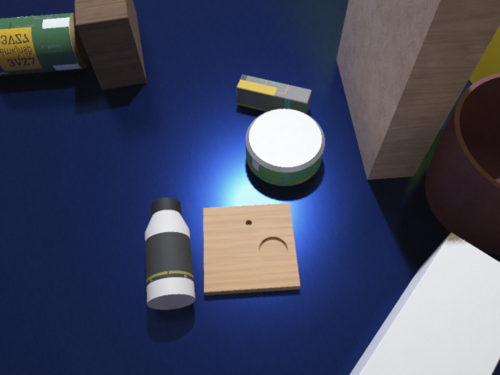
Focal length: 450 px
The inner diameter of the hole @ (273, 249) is 2.9 cm.
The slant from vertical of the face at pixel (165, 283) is 86 deg.
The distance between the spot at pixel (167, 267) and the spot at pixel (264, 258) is 9.7 cm.
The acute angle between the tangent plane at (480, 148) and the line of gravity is 89 deg.
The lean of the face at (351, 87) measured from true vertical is 0 deg.
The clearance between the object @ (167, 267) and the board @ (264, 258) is 1.0 cm.
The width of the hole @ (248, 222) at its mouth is 0.6 cm.
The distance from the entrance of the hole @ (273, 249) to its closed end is 0.3 cm.
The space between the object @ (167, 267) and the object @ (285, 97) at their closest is 15.8 cm.
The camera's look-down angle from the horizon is 59 deg.
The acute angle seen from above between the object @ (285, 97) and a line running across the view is 18 deg.
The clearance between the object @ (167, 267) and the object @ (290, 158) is 8.7 cm.
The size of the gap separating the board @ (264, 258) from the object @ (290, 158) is 2.3 cm.
